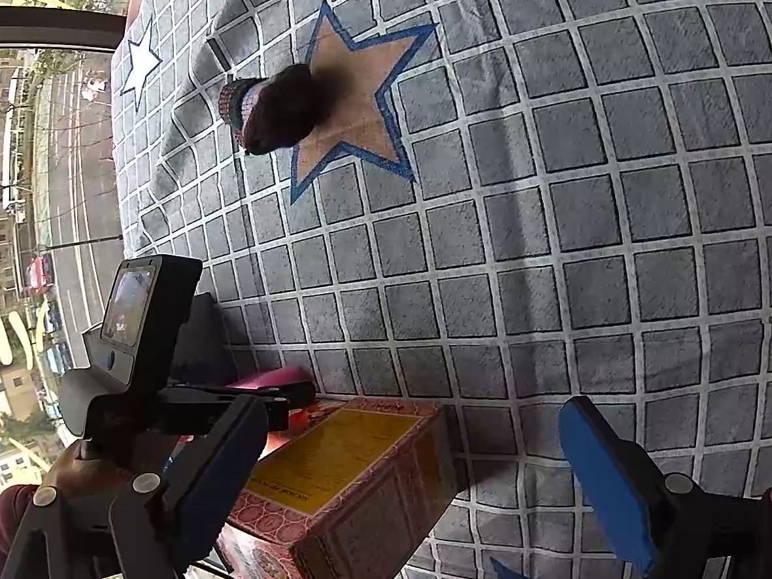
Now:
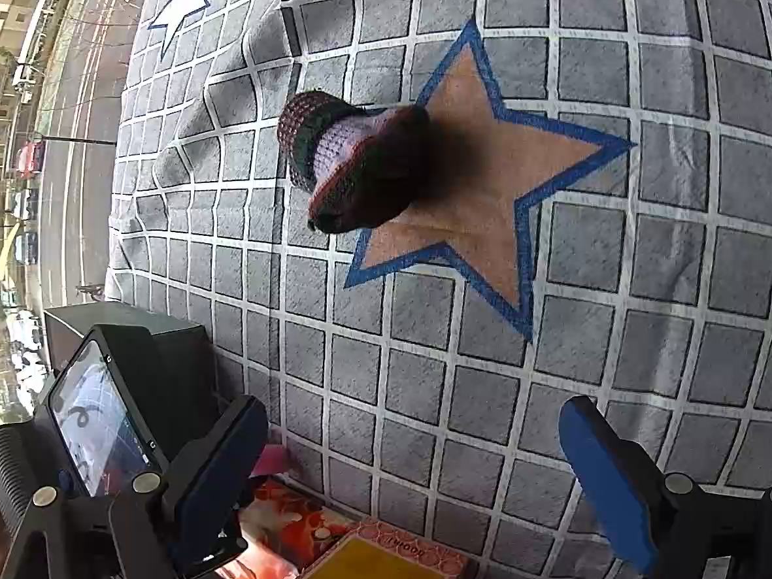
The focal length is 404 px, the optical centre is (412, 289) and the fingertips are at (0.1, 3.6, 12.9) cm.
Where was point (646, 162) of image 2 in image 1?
[448, 29]
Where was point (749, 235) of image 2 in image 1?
[541, 37]
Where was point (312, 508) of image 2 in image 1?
[311, 403]
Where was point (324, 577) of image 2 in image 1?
[315, 437]
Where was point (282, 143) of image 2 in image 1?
[223, 117]
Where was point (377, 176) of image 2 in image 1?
[283, 110]
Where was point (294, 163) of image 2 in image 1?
[232, 125]
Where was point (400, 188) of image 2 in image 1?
[303, 117]
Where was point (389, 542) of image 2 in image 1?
[372, 407]
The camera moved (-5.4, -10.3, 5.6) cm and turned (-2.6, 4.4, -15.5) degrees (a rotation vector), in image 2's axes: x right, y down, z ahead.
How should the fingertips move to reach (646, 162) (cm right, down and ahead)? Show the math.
In image 1: (448, 29)
Lens distortion: too large to triangulate
Depth ~ 15.1 cm
Right of the camera ~ 10.4 cm
Down from the camera ~ -5.6 cm
From the fingertips = (right, down, depth) - fingertips = (10.4, -5.6, 15.1) - (0.1, 3.6, 12.9) = (10.3, -9.2, 2.2) cm
If I closed now, would that point be between the fingertips? no
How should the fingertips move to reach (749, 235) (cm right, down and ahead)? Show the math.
In image 1: (541, 37)
Lens distortion: too large to triangulate
Depth ~ 13.1 cm
Right of the camera ~ 14.9 cm
Down from the camera ~ -2.4 cm
From the fingertips = (right, down, depth) - fingertips = (14.9, -2.4, 13.1) - (0.1, 3.6, 12.9) = (14.8, -6.0, 0.2) cm
If I closed now, would that point be between the fingertips? no
